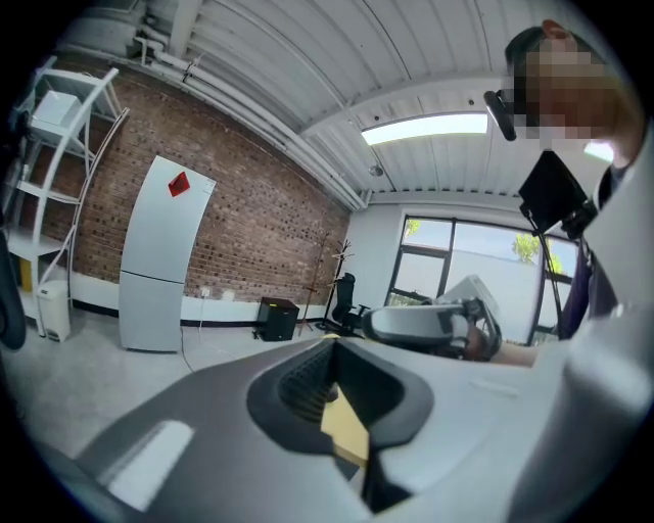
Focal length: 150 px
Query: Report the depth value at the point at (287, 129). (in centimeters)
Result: 138.9cm.
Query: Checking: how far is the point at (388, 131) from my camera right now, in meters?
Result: 1.112m.
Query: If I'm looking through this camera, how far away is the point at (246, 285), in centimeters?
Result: 182.8cm.
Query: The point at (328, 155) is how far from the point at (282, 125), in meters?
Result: 0.968m.
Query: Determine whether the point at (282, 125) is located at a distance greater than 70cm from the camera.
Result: Yes.
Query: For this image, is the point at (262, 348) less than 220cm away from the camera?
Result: Yes.
